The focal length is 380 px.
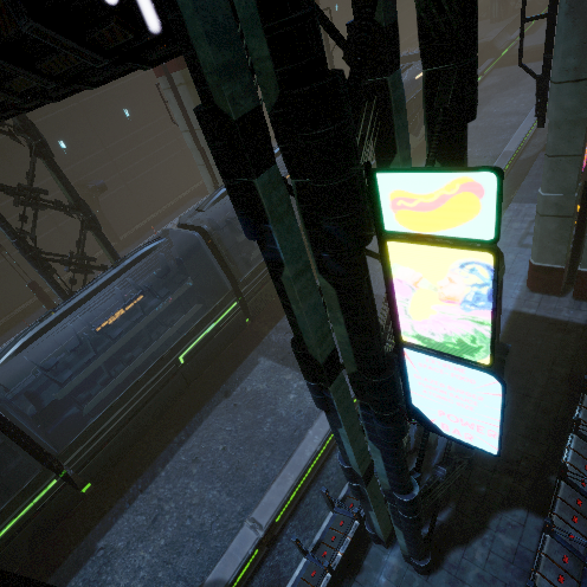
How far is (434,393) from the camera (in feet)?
13.1

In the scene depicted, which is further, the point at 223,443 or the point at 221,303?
the point at 221,303

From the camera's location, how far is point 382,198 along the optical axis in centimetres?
281

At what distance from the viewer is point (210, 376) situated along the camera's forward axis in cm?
1597

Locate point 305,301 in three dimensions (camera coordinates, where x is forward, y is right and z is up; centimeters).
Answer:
(424, 13, -9)

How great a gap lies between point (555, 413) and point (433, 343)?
8958mm

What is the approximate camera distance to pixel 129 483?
1300 centimetres

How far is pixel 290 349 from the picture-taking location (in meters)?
15.9

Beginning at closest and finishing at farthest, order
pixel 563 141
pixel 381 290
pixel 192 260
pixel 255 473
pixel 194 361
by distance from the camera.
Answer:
pixel 563 141 < pixel 255 473 < pixel 194 361 < pixel 192 260 < pixel 381 290

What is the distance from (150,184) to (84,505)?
24110 mm

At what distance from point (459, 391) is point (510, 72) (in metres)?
40.5

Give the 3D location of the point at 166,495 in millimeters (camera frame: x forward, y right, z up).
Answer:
(12310, -4262, -6727)

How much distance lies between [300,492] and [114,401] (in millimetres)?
6415

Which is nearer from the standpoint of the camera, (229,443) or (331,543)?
(331,543)

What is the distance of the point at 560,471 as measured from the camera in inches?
321

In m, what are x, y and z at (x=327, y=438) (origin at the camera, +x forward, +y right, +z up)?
(11.64, 0.99, -4.43)

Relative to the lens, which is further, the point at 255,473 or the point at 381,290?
the point at 381,290

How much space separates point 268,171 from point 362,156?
6.54ft

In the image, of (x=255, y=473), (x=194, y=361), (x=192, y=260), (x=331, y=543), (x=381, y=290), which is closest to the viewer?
(x=331, y=543)

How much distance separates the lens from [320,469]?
1160 centimetres

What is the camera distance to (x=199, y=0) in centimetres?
256

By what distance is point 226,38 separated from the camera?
278cm

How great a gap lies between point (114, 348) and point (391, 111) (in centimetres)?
1052
